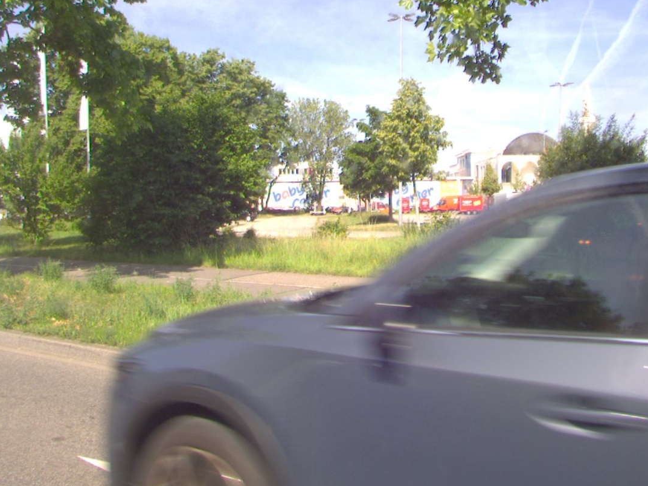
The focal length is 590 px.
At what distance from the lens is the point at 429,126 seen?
72.4ft

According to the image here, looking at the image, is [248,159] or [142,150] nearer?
[142,150]

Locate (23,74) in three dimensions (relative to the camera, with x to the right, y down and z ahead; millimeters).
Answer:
(-7729, -4195, 15576)

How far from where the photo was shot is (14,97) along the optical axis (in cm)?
1612

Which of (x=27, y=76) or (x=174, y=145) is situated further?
(x=174, y=145)

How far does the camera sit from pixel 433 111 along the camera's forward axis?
23.0 meters

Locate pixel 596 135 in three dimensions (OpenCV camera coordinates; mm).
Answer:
(6279, -2370, 13212)

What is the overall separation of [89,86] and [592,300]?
562 inches

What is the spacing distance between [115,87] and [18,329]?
8782 millimetres

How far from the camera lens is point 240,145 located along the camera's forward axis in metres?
20.0

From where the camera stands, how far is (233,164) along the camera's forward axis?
1941 cm

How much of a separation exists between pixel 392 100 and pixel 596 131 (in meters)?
11.7

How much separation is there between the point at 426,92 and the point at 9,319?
1871 centimetres

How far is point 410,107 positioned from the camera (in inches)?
900

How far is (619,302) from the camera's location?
2.91 m

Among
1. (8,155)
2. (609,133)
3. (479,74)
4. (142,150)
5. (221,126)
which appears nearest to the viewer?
(479,74)

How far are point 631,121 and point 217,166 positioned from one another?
1204cm

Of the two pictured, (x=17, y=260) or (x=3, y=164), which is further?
(x=3, y=164)

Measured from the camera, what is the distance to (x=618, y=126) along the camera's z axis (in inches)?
509

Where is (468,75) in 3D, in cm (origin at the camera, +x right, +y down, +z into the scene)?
(172, -191, 686)

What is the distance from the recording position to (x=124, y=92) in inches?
608

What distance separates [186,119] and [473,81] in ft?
46.3

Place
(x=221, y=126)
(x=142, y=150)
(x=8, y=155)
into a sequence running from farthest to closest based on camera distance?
(x=8, y=155) → (x=221, y=126) → (x=142, y=150)
